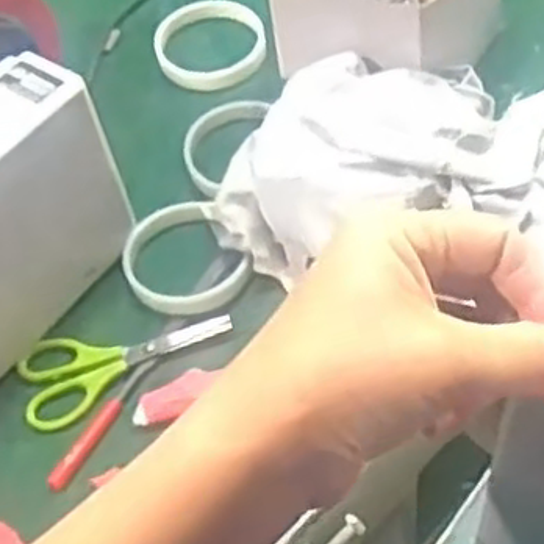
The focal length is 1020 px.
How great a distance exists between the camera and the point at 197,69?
810mm

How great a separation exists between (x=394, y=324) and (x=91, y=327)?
17.86 inches

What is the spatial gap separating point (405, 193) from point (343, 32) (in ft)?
0.42

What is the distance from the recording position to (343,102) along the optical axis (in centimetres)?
64.8

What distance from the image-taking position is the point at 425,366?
0.25 metres

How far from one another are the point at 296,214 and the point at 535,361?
0.40 metres

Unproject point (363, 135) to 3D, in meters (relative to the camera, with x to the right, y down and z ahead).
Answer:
(0.058, -0.087, 0.643)

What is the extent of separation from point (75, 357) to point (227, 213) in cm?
13.3

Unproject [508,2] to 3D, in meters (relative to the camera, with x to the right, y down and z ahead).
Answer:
(0.187, -0.214, 0.788)

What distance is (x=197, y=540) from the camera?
0.25 metres

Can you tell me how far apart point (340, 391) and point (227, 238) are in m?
0.43

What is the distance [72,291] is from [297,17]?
0.24 metres

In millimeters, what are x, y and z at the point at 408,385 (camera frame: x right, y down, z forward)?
(33, 28, 248)

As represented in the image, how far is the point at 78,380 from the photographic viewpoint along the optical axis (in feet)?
2.11

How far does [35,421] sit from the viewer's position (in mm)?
636

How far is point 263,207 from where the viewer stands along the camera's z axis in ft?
2.19

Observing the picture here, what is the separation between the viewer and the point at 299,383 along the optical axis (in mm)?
246

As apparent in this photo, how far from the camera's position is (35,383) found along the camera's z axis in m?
0.66
